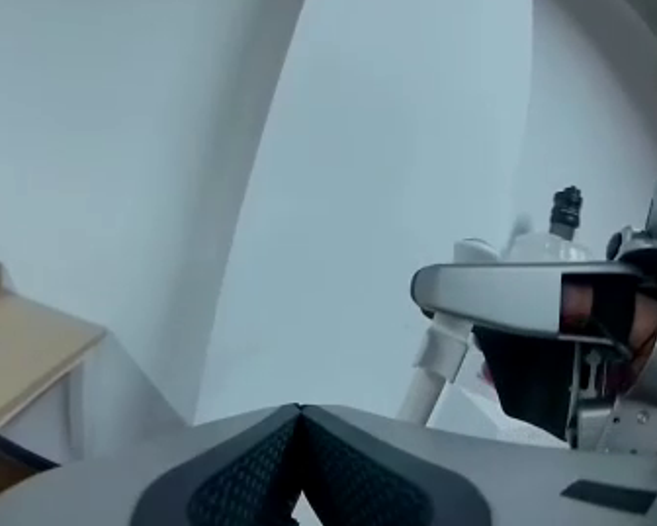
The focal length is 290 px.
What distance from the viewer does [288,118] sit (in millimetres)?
488

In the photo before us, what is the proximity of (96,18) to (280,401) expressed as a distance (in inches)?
45.35

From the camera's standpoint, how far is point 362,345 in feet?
1.930

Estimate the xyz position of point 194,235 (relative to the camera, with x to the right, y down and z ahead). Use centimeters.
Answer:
(-34.5, -7.0, 70.9)

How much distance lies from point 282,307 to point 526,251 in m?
0.692

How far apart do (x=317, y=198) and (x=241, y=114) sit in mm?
366

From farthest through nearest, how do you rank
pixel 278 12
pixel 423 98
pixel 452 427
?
pixel 452 427 → pixel 278 12 → pixel 423 98

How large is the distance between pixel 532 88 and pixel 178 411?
1.575 metres

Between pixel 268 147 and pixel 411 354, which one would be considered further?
pixel 411 354

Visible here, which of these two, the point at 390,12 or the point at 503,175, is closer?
the point at 390,12

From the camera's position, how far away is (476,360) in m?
0.815

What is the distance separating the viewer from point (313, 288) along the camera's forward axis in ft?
1.797

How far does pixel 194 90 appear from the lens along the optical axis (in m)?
0.645

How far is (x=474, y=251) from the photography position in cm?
15.5

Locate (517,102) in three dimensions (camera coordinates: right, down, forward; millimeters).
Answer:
(444, -366, 575)

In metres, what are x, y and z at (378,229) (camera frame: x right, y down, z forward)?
(0.095, -0.063, 0.555)

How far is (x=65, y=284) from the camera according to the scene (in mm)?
659

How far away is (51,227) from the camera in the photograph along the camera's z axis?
2.053 ft

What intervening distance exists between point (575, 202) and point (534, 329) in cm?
93.5

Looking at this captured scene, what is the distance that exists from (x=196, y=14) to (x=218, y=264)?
704 millimetres

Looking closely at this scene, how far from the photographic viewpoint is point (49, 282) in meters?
0.647

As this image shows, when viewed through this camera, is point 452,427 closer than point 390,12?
No

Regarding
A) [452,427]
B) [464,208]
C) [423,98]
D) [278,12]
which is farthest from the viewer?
[452,427]
